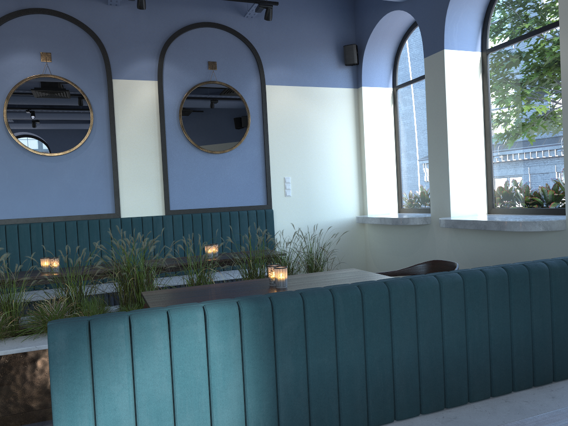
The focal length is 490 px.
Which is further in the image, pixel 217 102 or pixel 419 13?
pixel 217 102

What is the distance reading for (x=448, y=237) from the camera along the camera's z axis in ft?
16.5

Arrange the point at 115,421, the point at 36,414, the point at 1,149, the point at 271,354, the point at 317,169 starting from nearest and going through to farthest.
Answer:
the point at 115,421 → the point at 271,354 → the point at 36,414 → the point at 1,149 → the point at 317,169

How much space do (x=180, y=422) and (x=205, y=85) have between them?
4.84 meters

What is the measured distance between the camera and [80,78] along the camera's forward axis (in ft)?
17.4

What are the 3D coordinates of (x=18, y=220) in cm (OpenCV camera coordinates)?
(-274, 8, 507)

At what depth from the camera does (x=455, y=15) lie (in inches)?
193

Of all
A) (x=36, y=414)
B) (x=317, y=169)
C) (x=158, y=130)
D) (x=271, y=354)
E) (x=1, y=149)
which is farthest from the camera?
(x=317, y=169)

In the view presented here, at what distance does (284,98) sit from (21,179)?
10.2 feet

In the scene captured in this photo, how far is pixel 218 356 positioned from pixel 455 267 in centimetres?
217

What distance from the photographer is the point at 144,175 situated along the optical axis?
5.55 m

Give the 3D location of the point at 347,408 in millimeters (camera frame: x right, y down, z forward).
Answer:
(217, 667, 1677)

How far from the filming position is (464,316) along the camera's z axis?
1859mm

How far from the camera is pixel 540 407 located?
181cm

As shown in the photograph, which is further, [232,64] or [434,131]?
[232,64]

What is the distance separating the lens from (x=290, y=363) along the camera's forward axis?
160 centimetres

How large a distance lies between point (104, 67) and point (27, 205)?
5.55 feet

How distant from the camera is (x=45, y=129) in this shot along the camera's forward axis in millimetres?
5169

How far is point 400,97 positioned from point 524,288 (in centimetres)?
491

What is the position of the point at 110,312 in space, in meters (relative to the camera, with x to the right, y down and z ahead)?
(-1.29, 0.74, 3.67)

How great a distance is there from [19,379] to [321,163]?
14.2 ft

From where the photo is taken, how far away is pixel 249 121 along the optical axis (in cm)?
596

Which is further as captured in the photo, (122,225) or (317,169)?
(317,169)
